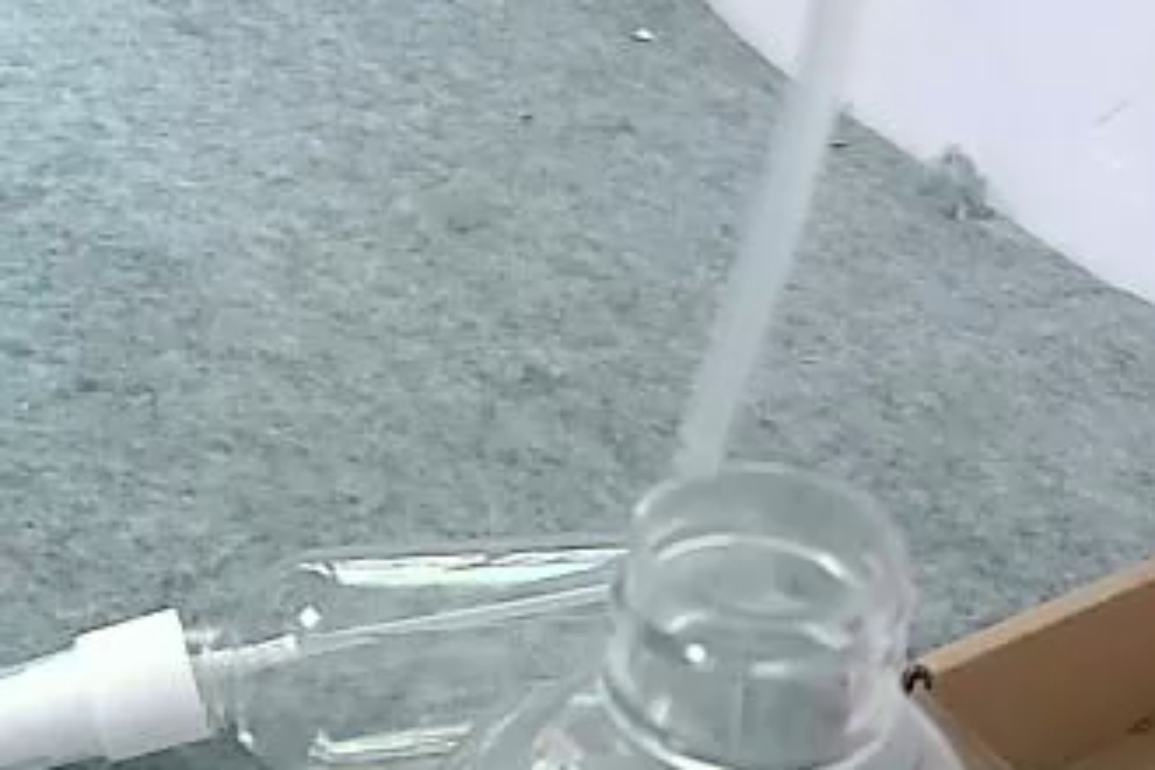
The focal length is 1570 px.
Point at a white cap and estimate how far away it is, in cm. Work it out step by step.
Location: (113, 698)
Edges: (48, 656), (77, 761)
Span in the image = √((77 - 48)² + (761 - 656)²) = 109 px
Real span ≈ 1.8 cm
Distance = focal length × real span / span in the image = 1570 × 1.8 / 109 = 25.9 cm
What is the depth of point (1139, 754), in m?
0.349
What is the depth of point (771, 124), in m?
0.619
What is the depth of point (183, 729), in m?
0.275
